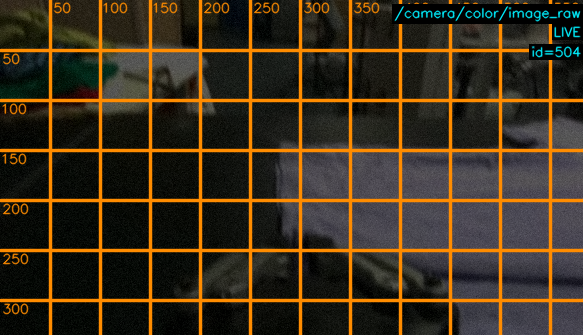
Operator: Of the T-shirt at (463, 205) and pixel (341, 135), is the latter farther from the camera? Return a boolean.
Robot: true
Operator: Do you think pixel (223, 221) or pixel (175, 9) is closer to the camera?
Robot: pixel (223, 221)
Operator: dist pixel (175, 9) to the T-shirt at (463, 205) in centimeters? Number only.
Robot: 231.2
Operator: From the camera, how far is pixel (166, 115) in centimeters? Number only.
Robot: 54.8
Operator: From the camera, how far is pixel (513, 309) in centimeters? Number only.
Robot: 26.8
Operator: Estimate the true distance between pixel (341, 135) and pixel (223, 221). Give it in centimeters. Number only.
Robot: 23.9
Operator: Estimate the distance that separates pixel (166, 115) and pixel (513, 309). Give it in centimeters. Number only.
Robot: 48.1
